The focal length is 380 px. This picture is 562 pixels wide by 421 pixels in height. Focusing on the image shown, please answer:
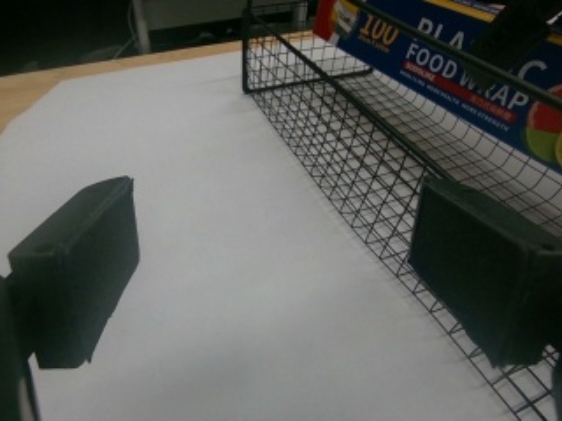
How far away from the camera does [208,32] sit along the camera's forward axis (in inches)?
84.33

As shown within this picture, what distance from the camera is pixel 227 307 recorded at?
197 millimetres

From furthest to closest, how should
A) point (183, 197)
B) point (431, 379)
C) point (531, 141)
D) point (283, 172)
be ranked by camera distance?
1. point (283, 172)
2. point (183, 197)
3. point (531, 141)
4. point (431, 379)

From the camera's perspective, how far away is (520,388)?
0.587 feet

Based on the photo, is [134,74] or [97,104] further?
[134,74]

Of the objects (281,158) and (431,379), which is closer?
(431,379)

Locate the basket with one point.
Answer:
(371,149)

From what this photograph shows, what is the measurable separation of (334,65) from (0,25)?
75.90 inches

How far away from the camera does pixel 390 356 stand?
186 millimetres

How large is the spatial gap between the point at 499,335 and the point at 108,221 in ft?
0.282

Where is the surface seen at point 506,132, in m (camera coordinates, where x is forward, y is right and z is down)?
(0.216, 0.122, -0.042)

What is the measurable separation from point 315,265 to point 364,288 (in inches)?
1.16

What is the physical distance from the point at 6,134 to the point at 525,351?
1.177 feet

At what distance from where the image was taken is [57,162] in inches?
10.72

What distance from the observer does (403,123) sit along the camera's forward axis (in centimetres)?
34.5

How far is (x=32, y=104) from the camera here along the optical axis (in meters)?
0.353

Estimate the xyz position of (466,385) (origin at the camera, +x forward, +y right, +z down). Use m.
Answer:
(0.179, 0.084, 0.080)

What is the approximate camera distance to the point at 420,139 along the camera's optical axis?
327mm

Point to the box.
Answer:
[494,79]
